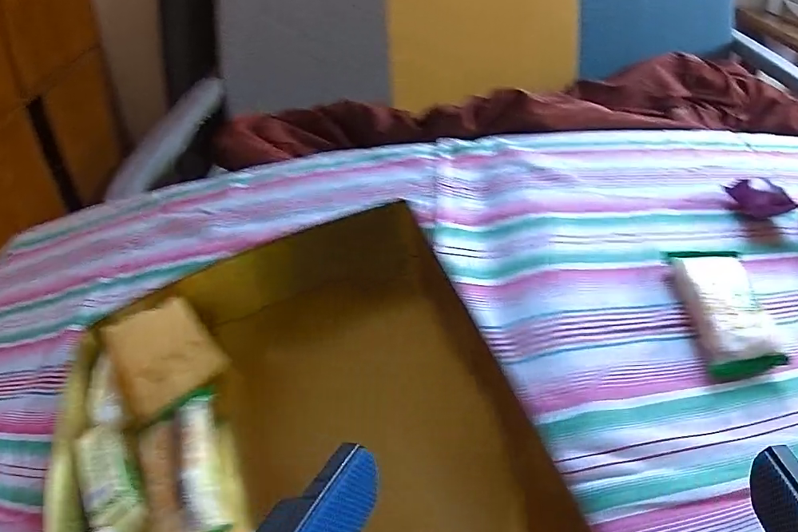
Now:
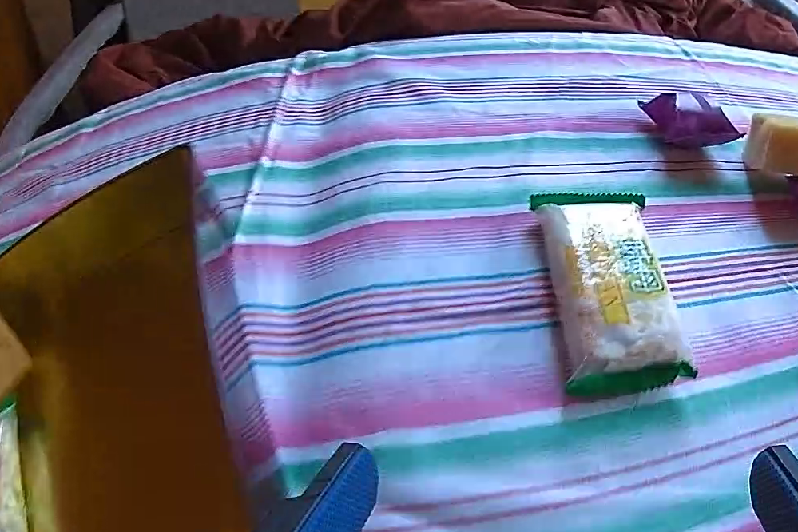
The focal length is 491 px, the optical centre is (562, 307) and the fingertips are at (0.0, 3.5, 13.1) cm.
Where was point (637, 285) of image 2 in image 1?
[746, 307]
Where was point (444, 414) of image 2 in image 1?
[629, 391]
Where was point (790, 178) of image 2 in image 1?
out of view
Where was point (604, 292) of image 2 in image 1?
[725, 311]
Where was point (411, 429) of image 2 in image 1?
[607, 401]
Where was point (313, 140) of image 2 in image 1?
[480, 211]
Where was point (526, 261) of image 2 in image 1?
[667, 297]
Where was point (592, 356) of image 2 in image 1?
[724, 350]
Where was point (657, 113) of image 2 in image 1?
[738, 194]
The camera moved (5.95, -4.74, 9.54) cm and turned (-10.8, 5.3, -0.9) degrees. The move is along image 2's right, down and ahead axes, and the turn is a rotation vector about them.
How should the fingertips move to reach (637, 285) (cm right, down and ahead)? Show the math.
Same point in image 1: (746, 307)
Lens distortion: small
Without the rotation = (746, 307) rotated by (10.8, -5.3, 0.9) degrees = (699, 217)
Shift in y = 217 − 285 = -68 px
Pixels from centre = 217 − 307 = -90 px
Depth = (focal length × move down − pixels from centre × move ahead) / shift = (491 × (-4.74) − (-90) × 9.54) / (-68) = (-2327.34 − (-858.6)) / (-68) = -1468.74 / (-68) = 21.6 cm
Right of the camera = (x − centre x) × depth / focal length = (637 − 562) × 21.6 / 491 = 3.3 cm
Down from the camera = (y − centre y) × depth / focal length = (285 − 307) × 21.6 / 491 = -1.0 cm
Offset = (right, down, depth) − fingertips = (3.3, -1.0, 21.6) − (0.0, 3.5, 13.1) = (3.3, -4.5, 8.5) cm
Between the fingers? no
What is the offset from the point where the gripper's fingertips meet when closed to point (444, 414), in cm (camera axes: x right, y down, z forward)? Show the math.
Same point in image 1: (629, 391)
Lens distortion: small
Without the rotation = (629, 391) rotated by (10.8, -5.3, 0.9) degrees = (582, 298)
Shift in x = 582 − 444 = 138 px
Pixels from centre = 582 − 562 = 20 px
Depth = (focal length × move right − pixels from centre × move ahead) / shift = (491 × 5.95 − 20 × 9.54) / 138 = (2921.45 − 190.8) / 138 = 2730.65 / 138 = 19.8 cm
Right of the camera ≈ -4.9 cm
Down from the camera ≈ 4.5 cm
Offset = (right, down, depth) − fingertips = (-4.9, 4.5, 19.8) − (0.0, 3.5, 13.1) = (-4.9, 1.0, 6.7) cm
Between the fingers? no
